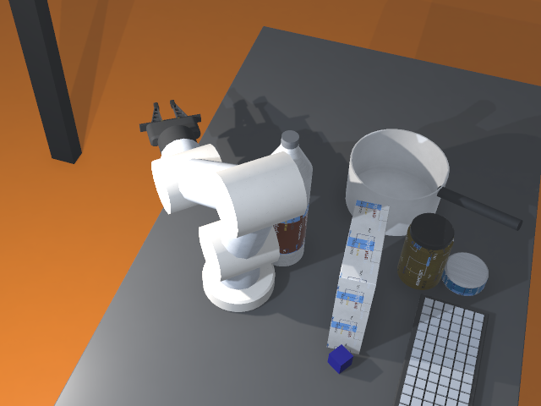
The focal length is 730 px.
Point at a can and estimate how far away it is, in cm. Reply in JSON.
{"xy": [465, 274], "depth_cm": 139.5}
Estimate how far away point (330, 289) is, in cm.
140.4
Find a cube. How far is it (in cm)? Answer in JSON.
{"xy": [340, 359], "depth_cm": 127.2}
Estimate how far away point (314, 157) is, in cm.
163.7
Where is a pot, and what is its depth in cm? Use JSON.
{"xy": [407, 177], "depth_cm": 160.1}
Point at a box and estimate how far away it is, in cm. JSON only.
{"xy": [358, 276], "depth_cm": 115.7}
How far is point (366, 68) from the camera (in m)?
1.852
